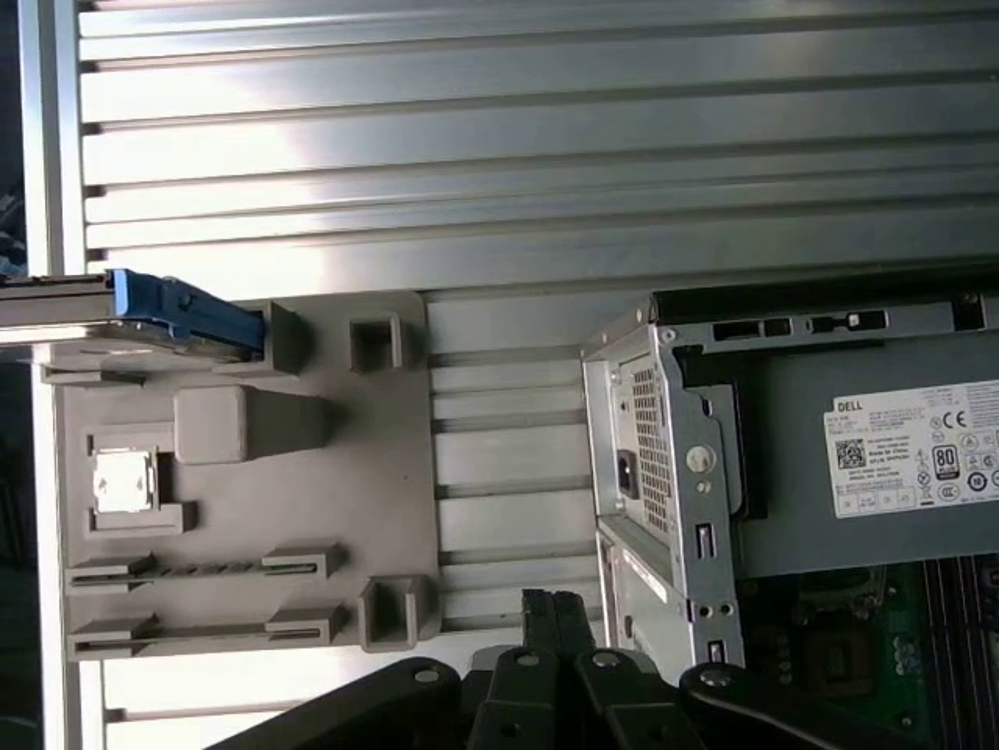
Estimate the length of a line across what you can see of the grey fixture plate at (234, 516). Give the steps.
Real size ≈ 21.7 cm
Edges: (68, 483), (433, 465)
Size in the image = √((433 − 68)² + (483 − 465)²) = 365 px
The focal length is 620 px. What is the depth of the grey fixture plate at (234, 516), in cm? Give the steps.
Distance from the camera = focal length × real size / size in the image = 620 × 21.7 / 365 = 36.9 cm
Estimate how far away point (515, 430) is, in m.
0.372
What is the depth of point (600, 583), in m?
0.363
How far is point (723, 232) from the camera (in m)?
0.378
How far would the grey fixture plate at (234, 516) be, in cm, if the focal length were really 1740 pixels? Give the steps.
Distance from the camera = focal length × real size / size in the image = 1740 × 21.7 / 365 = 103.4 cm
